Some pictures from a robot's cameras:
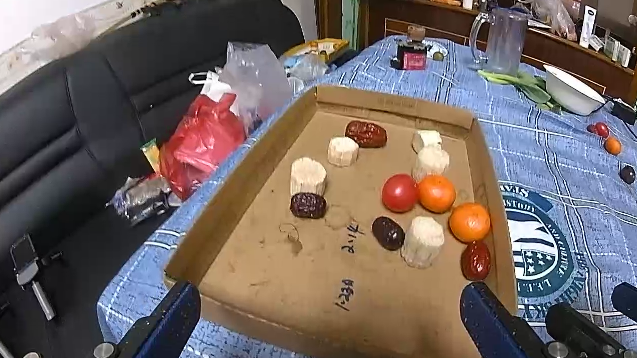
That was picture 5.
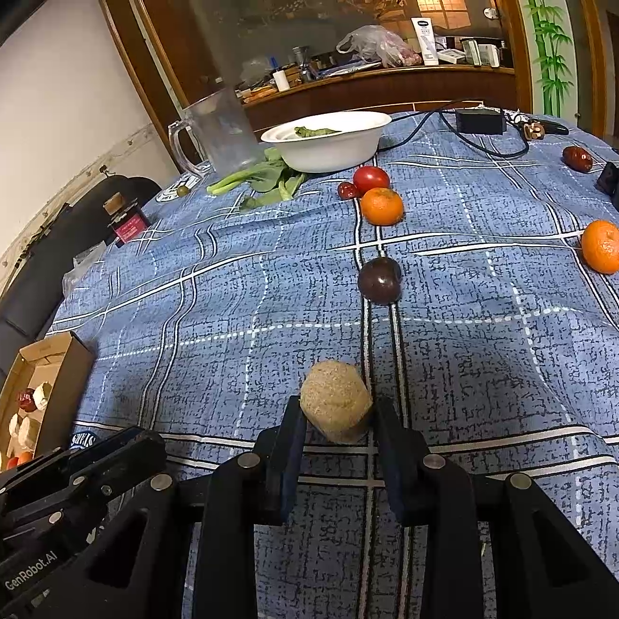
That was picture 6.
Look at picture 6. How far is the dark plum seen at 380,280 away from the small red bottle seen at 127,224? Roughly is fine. Looks like 43 centimeters.
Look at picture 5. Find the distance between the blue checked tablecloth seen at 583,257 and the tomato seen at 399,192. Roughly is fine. Roughly 20 centimeters in a straight line.
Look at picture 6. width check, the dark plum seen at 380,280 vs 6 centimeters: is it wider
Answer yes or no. no
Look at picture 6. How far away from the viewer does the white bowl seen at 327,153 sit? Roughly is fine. Estimated at 27 centimeters.
